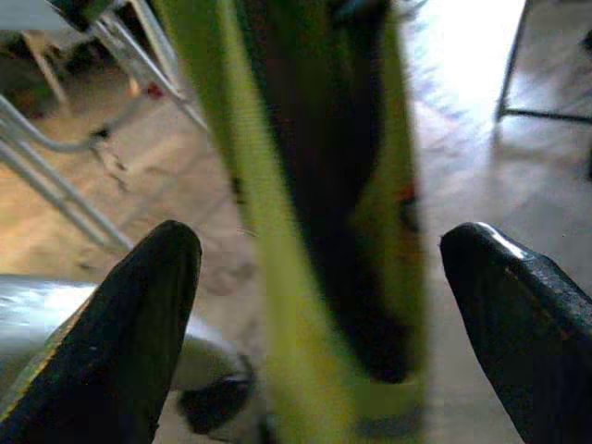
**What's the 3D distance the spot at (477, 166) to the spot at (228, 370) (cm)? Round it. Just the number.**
80

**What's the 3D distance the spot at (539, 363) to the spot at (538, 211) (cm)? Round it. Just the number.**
93

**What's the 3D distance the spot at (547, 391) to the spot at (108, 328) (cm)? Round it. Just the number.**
7

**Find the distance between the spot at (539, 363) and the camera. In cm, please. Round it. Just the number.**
7

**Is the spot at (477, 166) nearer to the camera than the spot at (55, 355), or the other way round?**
spot at (55, 355)

